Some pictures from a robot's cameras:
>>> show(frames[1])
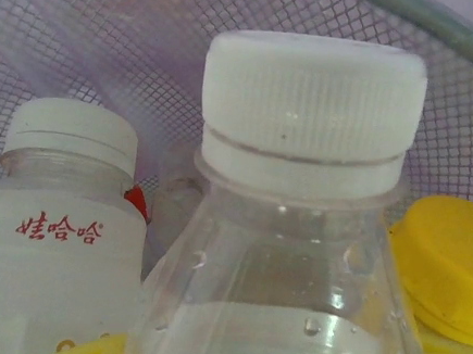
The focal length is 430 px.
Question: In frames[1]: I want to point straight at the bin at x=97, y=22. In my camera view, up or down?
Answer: up

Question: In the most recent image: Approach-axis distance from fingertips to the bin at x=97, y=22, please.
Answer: about 7.2 cm

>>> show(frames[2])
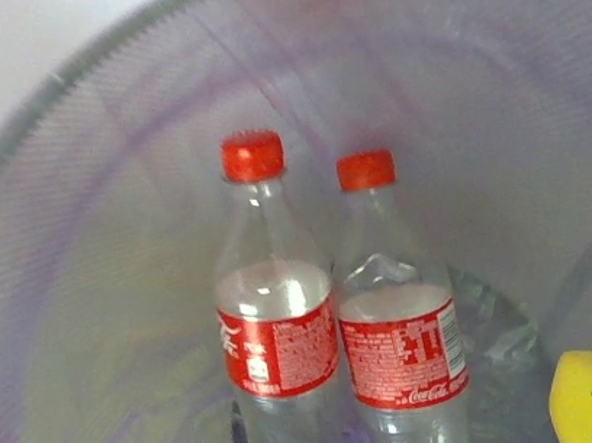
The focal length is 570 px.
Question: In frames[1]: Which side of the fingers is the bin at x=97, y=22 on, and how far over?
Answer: 5.0 cm left

